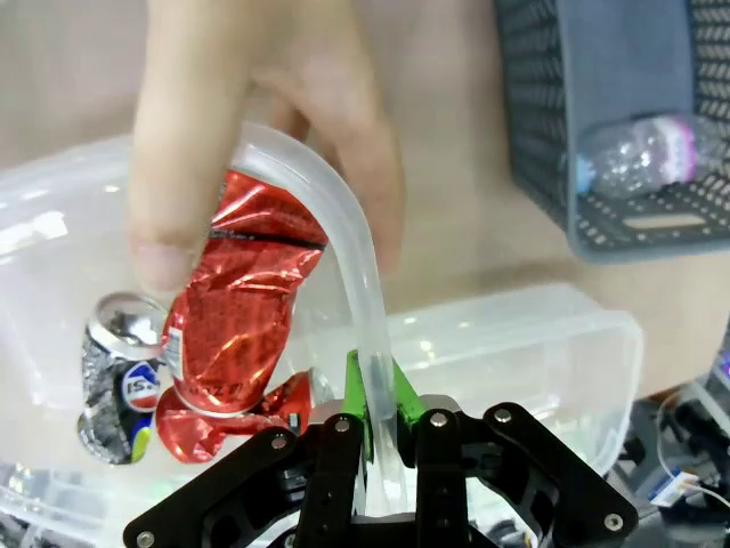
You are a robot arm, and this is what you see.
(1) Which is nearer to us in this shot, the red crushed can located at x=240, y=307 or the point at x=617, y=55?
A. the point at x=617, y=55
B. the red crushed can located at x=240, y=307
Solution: B. the red crushed can located at x=240, y=307
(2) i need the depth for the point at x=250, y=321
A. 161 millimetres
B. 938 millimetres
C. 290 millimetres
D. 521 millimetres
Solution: A. 161 millimetres
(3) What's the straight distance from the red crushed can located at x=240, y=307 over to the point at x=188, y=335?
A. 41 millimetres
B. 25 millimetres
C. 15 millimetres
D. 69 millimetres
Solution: B. 25 millimetres
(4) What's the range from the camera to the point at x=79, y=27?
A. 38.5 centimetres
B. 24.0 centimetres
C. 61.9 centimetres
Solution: B. 24.0 centimetres
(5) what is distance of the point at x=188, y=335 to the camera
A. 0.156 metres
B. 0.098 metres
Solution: A. 0.156 metres
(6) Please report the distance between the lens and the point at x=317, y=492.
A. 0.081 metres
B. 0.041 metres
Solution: A. 0.081 metres
